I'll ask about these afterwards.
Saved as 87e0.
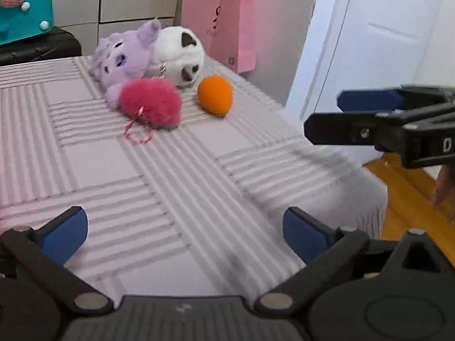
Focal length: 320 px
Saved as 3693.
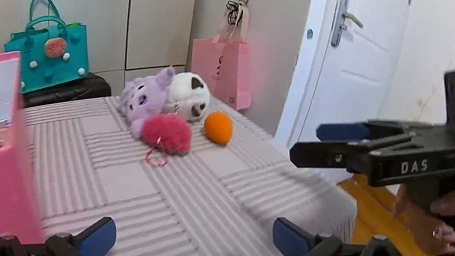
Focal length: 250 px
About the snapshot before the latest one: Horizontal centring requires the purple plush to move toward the right.
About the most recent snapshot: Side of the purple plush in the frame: left.
